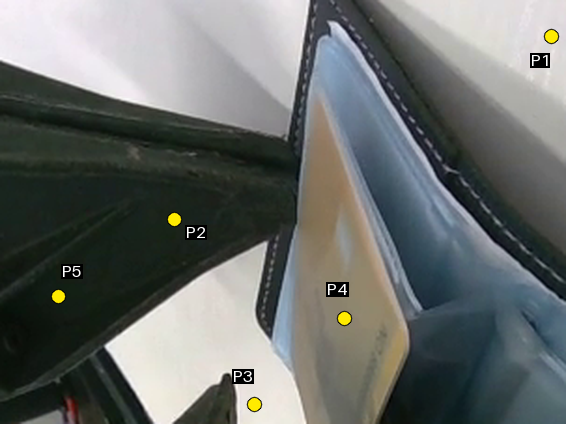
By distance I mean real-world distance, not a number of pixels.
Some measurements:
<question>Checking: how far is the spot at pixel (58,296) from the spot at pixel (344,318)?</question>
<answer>Approx. 2.6 inches</answer>
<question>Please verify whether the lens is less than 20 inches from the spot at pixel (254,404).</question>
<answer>Yes</answer>
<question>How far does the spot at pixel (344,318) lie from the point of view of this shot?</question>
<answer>Approx. 5.2 inches</answer>
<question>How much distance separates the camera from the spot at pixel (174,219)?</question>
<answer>Approx. 6.1 inches</answer>
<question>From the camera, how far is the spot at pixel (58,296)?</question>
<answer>Approx. 6.3 inches</answer>
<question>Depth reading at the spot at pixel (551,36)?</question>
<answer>Approx. 4.1 inches</answer>
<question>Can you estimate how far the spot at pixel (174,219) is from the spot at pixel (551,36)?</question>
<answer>Approx. 3.3 inches</answer>
